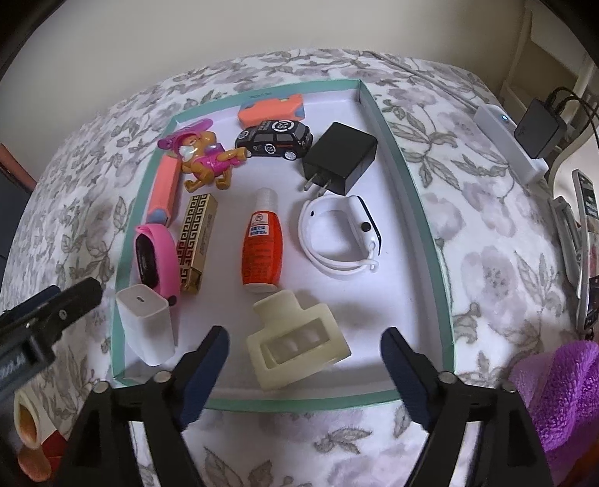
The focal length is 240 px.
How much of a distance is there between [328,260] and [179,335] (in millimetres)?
122

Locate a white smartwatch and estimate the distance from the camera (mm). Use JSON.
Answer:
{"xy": [341, 236], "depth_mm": 167}

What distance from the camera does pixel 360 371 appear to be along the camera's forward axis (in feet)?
0.421

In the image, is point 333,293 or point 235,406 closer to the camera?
point 235,406

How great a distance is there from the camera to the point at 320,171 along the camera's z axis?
16.8 centimetres

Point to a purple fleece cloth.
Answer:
(560, 398)

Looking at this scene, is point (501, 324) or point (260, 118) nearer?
point (501, 324)

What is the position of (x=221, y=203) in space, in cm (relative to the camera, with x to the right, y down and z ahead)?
(-6.7, -3.5, 19.4)

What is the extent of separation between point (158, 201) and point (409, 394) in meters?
0.207

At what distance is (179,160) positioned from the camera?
19.5 centimetres

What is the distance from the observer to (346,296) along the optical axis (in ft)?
0.490

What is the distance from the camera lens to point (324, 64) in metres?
0.299

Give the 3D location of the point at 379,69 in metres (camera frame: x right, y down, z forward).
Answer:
(0.122, -0.277, 0.283)

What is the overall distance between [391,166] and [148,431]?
0.716ft

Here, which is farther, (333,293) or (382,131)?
(382,131)

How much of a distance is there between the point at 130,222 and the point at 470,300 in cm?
28.3

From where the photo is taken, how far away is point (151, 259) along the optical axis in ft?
0.476

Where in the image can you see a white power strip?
(510, 143)

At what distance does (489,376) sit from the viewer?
110mm

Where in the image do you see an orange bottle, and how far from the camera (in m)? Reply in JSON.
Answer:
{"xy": [262, 251], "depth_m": 0.148}

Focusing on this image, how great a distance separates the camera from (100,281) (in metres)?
0.186

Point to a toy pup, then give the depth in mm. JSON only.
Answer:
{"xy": [208, 159], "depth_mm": 188}

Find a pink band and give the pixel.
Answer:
[159,258]
